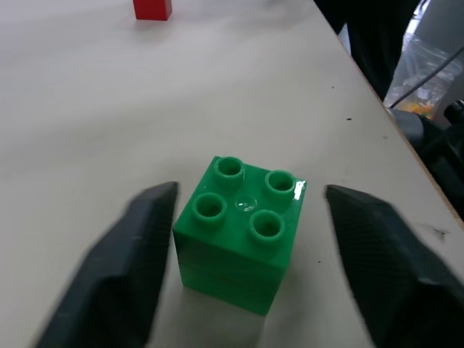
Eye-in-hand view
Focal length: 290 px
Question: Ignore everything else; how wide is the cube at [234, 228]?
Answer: approx. 3.4 cm

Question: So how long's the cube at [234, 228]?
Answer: approx. 4.9 cm

